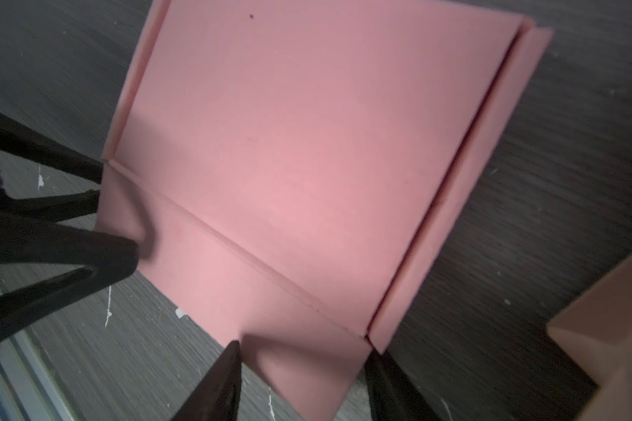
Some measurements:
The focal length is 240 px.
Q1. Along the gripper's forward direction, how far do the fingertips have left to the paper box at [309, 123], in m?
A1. 0.030 m

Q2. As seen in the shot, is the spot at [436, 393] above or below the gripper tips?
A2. below

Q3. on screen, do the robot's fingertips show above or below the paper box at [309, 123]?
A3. below

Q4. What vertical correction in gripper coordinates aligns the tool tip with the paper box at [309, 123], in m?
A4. 0.076 m up

